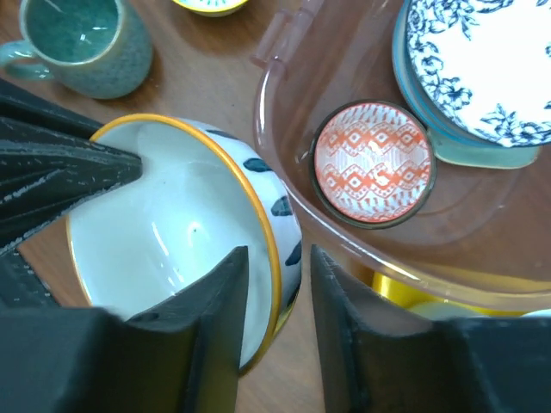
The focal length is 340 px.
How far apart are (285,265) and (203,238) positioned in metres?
0.069

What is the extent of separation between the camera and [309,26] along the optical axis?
24.5cm

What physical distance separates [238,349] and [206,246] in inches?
2.63

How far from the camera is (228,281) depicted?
0.100m

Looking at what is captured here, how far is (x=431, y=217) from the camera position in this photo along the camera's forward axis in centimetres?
40.1

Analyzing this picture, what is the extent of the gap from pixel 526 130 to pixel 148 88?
406 millimetres

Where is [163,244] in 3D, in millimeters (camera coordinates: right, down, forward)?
(-61, 17, 173)

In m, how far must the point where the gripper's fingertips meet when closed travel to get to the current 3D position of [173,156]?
0.065

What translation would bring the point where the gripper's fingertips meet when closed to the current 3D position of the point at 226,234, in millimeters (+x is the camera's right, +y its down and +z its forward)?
(-25, -7, 12)

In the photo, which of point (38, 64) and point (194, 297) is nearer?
point (194, 297)

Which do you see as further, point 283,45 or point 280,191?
point 283,45

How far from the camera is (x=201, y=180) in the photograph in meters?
0.160

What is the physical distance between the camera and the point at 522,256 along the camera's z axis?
405 mm

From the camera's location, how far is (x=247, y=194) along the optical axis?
106 mm

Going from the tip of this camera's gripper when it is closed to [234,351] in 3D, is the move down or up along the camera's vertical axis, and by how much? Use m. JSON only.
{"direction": "down", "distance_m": 0.024}

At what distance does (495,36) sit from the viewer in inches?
13.48

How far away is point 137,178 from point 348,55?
0.336m

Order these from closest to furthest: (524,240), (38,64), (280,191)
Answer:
1. (280,191)
2. (38,64)
3. (524,240)

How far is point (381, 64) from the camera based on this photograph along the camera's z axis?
1.336 ft

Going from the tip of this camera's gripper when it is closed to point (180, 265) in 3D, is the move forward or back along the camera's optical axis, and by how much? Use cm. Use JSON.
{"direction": "forward", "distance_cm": 2.2}

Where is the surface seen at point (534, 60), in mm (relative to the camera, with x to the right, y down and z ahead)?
(258, -155, 342)

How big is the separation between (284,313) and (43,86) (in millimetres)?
426

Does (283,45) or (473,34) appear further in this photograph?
(473,34)

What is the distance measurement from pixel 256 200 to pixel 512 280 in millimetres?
341

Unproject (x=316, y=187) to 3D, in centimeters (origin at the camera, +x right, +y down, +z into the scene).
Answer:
(3.2, -2.4, 32.4)

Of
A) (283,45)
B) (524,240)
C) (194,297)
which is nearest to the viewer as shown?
(194,297)

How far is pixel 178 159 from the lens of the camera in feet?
0.512
